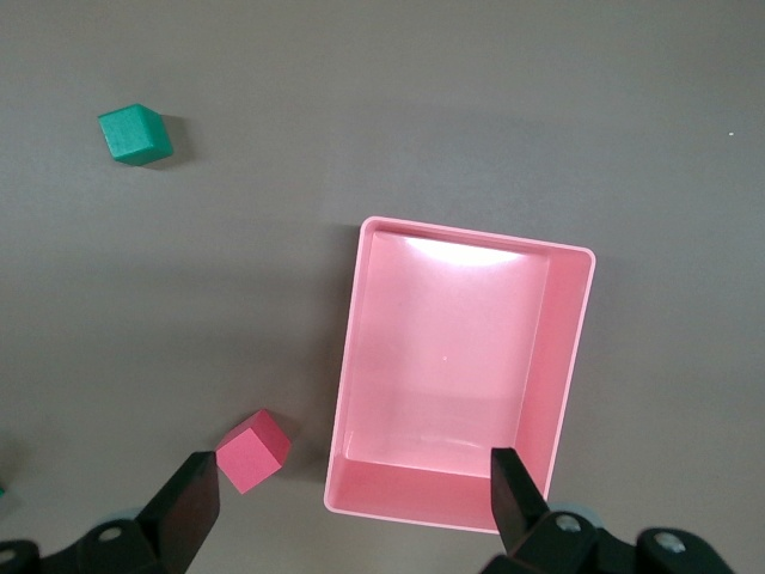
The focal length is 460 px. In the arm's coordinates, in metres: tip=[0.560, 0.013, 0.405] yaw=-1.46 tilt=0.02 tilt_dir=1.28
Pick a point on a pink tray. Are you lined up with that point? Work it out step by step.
Pink tray: pixel (562, 360)
Going straight down, the gripper lands at: (379, 301)
Error right in the picture ~ 0.200 m
Error up in the picture ~ -0.056 m
Picture right, in the arm's axes = (cos(yaw), sin(yaw)) = (cos(-1.46), sin(-1.46)) = (0.111, -0.994)
Picture up, in the arm's axes = (-sin(yaw), cos(yaw)) = (0.994, 0.111)
Move = error right * picture right + error up * picture up = 0.200 * (0.111, -0.994) + (-0.056) * (0.994, 0.111) = (-0.033, -0.205) m
Goal = tip + move = (0.560, 0.013) + (-0.033, -0.205) = (0.527, -0.192) m
Distance to move = sqrt((-0.033)**2 + (-0.205)**2) = 0.208 m
Lined up (within 0.02 m)? 0.208 >= 0.02, so no
